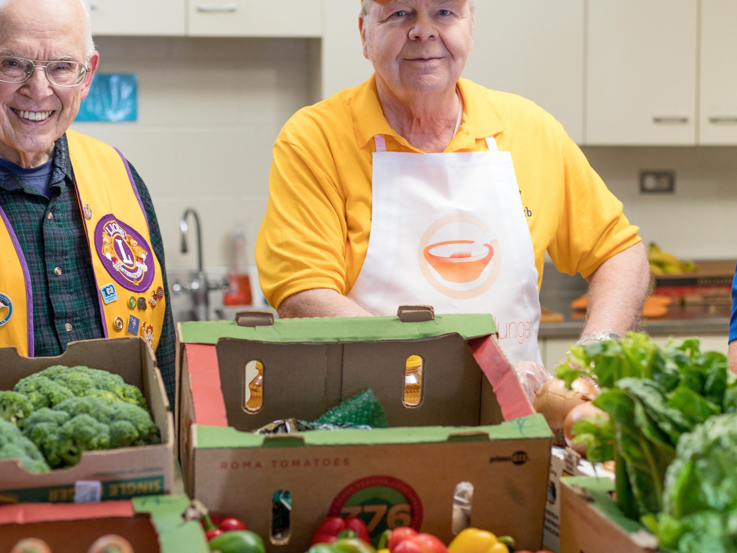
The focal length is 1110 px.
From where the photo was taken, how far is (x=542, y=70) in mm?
3458

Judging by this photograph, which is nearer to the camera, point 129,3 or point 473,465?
point 473,465

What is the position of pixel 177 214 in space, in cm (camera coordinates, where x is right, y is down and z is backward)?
(-64, -21, -376)

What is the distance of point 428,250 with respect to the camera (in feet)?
6.42

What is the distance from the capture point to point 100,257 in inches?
69.9

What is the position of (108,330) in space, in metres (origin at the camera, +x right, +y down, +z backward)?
(-0.40, 0.08, -1.77)

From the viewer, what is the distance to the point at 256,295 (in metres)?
3.59

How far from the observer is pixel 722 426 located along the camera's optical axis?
3.23 feet

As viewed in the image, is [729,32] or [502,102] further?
[729,32]

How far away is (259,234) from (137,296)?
23cm

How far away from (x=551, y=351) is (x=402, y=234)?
1419 mm

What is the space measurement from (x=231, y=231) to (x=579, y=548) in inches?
108

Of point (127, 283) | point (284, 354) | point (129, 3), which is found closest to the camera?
point (284, 354)

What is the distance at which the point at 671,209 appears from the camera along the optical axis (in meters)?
3.94

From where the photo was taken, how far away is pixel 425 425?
5.07ft

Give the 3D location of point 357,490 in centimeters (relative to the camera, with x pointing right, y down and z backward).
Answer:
(-1, 23, -120)

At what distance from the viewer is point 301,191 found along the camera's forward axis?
191 centimetres

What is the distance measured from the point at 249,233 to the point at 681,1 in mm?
1614

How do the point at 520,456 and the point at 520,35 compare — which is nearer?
the point at 520,456

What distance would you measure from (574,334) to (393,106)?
1446 millimetres

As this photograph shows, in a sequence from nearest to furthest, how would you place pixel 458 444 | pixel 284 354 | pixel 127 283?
1. pixel 458 444
2. pixel 284 354
3. pixel 127 283

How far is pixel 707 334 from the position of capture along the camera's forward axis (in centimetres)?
334

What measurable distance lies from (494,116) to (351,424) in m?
0.80
